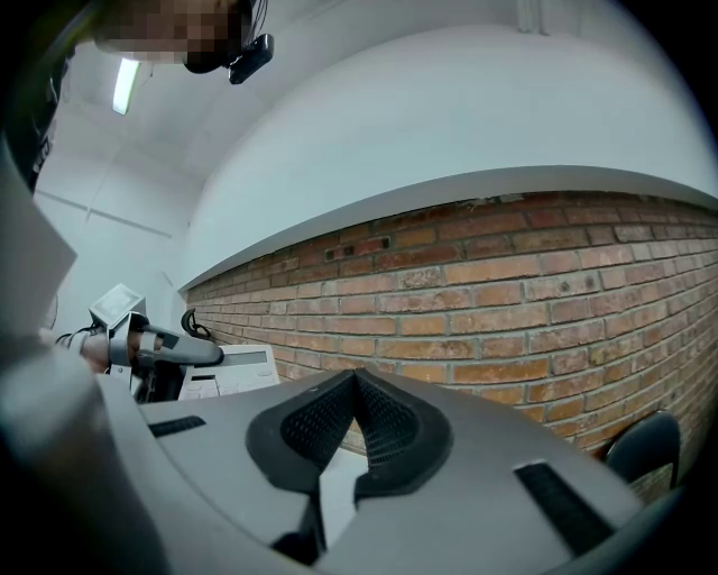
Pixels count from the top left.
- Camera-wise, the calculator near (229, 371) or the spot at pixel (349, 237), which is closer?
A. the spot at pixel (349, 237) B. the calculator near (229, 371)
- B
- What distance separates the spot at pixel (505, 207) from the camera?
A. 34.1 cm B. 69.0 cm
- A
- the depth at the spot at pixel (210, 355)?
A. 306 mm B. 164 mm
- B
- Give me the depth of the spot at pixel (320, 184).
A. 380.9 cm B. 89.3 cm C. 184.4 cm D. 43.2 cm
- D
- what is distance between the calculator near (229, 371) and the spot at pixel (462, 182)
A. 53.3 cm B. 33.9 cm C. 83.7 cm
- A
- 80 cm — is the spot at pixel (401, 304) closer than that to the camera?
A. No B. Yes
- B
